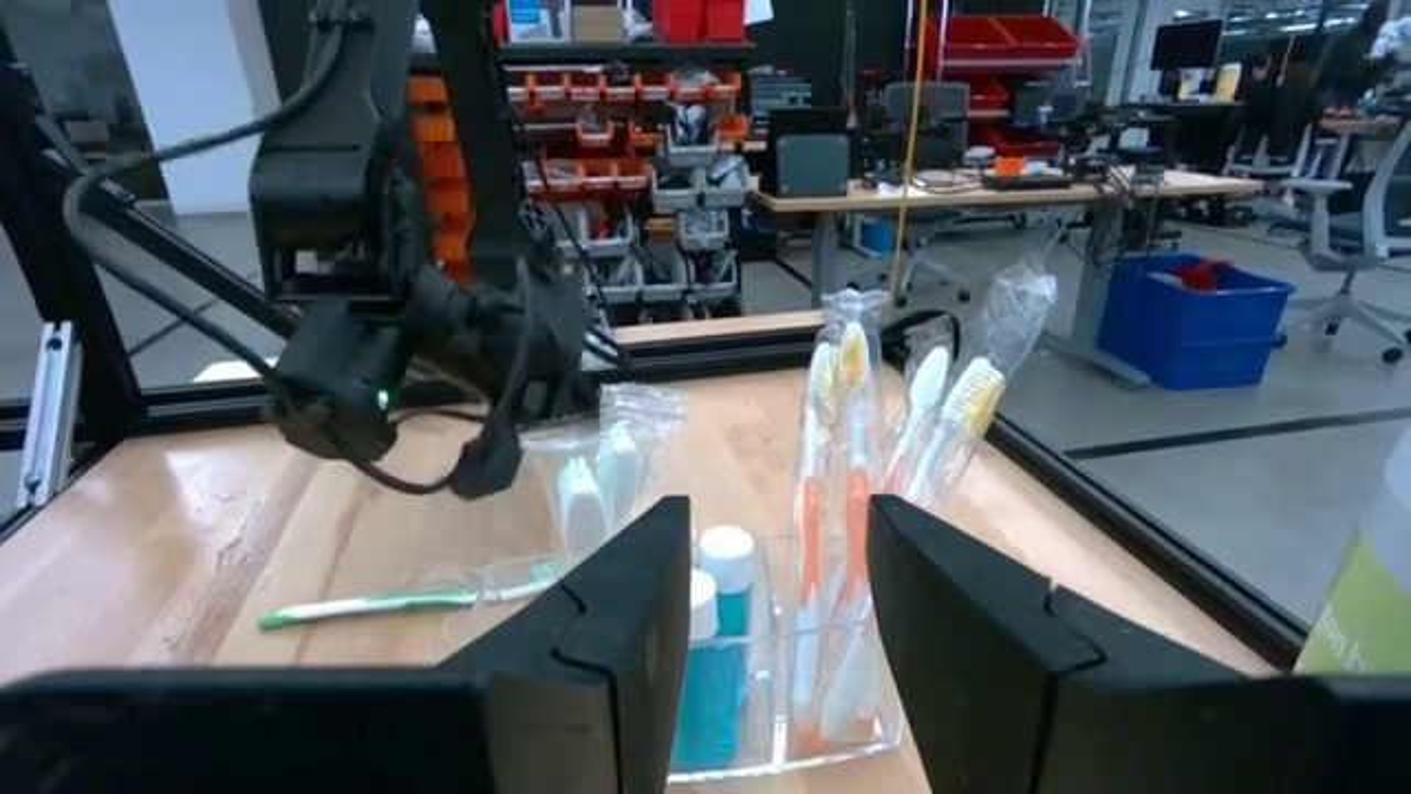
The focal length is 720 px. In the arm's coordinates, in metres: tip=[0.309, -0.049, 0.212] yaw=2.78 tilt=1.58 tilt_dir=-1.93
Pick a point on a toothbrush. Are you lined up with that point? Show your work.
Toothbrush: pixel (397, 601)
Where the gripper would land if lowered vertically: below the picture
Gap right in the picture ≈ -0.199 m
Gap up in the picture ≈ 0.247 m
Picture right, in the arm's axes = (cos(yaw), sin(yaw)) = (cos(2.78), sin(2.78)) = (-0.935, 0.354)
Picture up, in the arm's axes = (-sin(yaw), cos(yaw)) = (-0.354, -0.935)
Move = gap right · picture right + gap up · picture up = -0.199 · (-0.935, 0.354) + 0.247 · (-0.354, -0.935) = (0.099, -0.301) m
New position = tip + move = (0.309, -0.049) + (0.099, -0.301) = (0.408, -0.350) m
Length of the move = √(0.099² + (-0.301)²) = 0.317 m
Lined up (within 0.02 m)? 0.317 ≥ 0.02, so no
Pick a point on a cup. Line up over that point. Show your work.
Cup: pixel (748, 660)
Where the gripper would land if lowered vertically: below the picture
Gap right in the picture ≈ -0.001 m
Gap up in the picture ≈ 0.153 m
Picture right, in the arm's axes = (cos(yaw), sin(yaw)) = (cos(2.78), sin(2.78)) = (-0.935, 0.354)
Picture up, in the arm's axes = (-sin(yaw), cos(yaw)) = (-0.354, -0.935)
Move = gap right · picture right + gap up · picture up = -0.001 · (-0.935, 0.354) + 0.153 · (-0.354, -0.935) = (-0.053, -0.143) m
New position = tip + move = (0.309, -0.049) + (-0.053, -0.143) = (0.256, -0.192) m
Length of the move = √((-0.053)² + (-0.143)²) = 0.153 m
Already lined up (within 0.02 m)? 0.153 ≥ 0.02, so no
